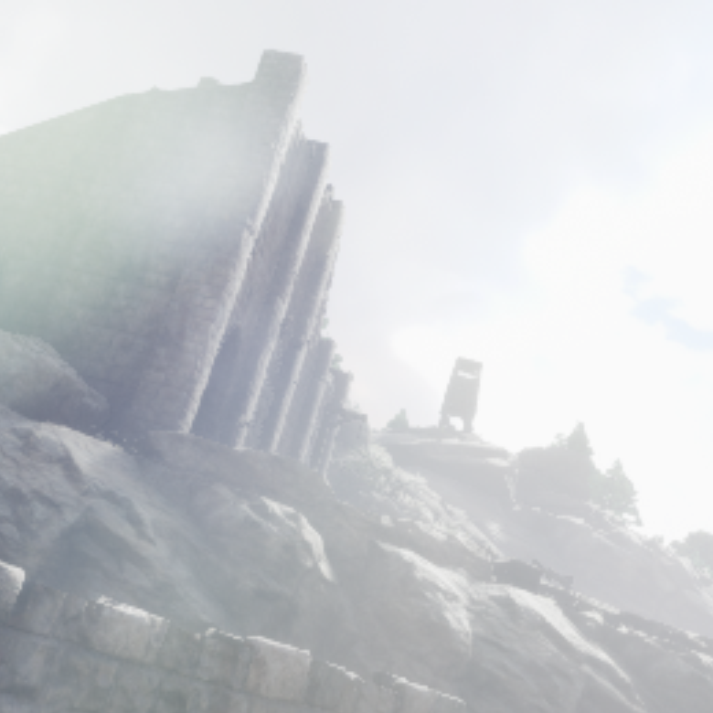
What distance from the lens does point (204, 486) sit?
1888cm

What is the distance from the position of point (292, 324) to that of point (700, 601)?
50.8 m

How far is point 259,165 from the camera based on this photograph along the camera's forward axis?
25.1 metres

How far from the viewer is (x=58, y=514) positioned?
633 inches

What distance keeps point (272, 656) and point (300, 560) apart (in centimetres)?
940

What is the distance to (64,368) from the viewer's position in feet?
67.7

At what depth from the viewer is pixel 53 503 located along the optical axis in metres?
16.0

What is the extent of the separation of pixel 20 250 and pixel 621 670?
62.6 feet

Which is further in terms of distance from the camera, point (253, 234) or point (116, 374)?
point (253, 234)

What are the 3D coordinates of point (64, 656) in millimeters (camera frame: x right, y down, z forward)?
(-2278, 2237, 7202)

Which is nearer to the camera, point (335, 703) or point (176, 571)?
point (335, 703)

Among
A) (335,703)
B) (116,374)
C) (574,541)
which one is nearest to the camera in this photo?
(335,703)

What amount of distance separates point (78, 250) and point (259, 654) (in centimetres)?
1922

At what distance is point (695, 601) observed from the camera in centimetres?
7033

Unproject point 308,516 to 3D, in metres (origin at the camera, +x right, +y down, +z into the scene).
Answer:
(-1.15, 3.40, 20.58)

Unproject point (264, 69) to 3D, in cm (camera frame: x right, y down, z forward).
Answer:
(-291, -896, 2608)

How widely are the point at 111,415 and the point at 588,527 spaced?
5940 centimetres

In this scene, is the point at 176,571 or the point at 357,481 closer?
the point at 176,571

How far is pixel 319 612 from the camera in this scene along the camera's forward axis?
18385mm

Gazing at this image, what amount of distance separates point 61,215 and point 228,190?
5.29 metres

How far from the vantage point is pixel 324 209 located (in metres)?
33.9

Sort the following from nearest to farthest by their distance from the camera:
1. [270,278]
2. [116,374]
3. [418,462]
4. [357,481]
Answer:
[116,374]
[270,278]
[357,481]
[418,462]

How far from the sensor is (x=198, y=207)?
995 inches
